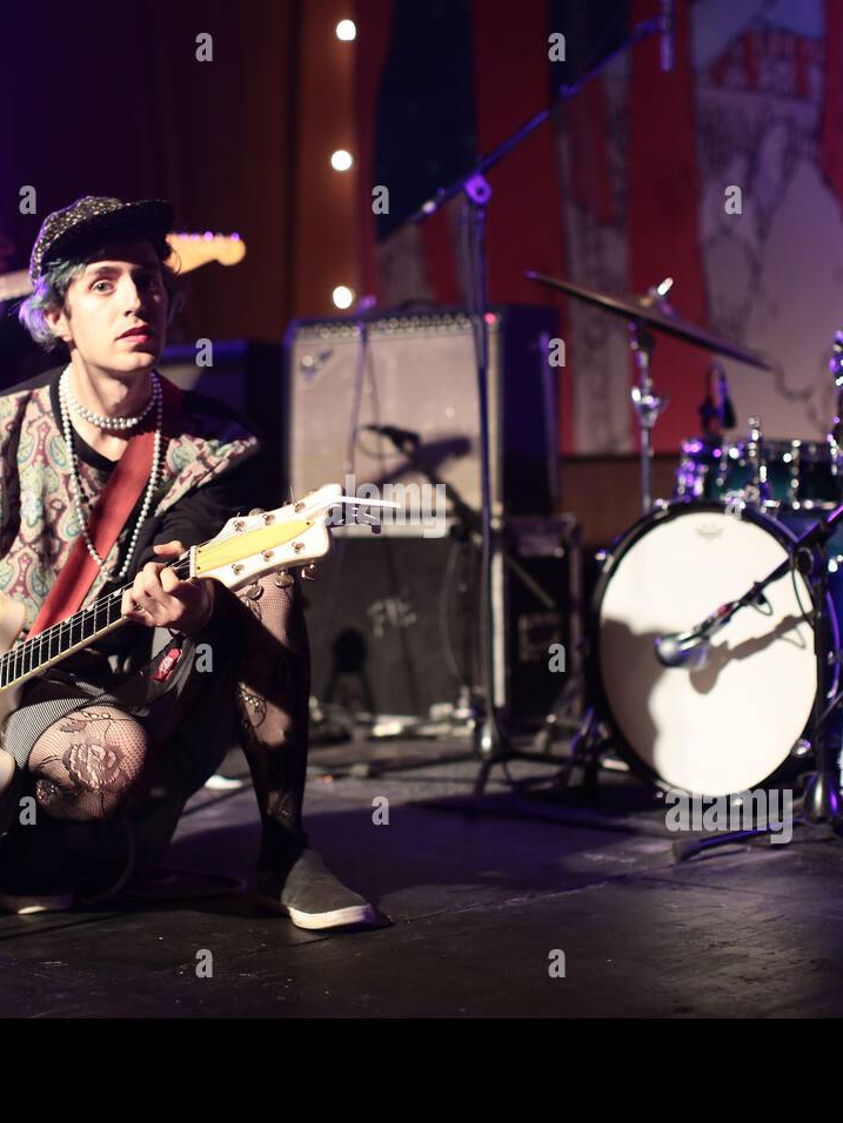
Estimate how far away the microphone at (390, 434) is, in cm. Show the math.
Opposite edges: (363, 428), (421, 445)
Actual span across the view ≈ 22.9 cm
Span in the image = √((421 − 363)² + (445 − 428)²) = 60 px
Focal length ≈ 1600 px
Depth = focal length × actual span ÷ span in the image = 1600 × 22.9 ÷ 60 = 610.7 cm
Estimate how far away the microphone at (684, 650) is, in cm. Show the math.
Opposite edges: (653, 651), (709, 649)
Actual span across the view ≈ 15.0 cm
Span in the image = √((709 − 653)² + (651 − 649)²) = 56 px
Depth = focal length × actual span ÷ span in the image = 1600 × 15.0 ÷ 56 = 428.6 cm
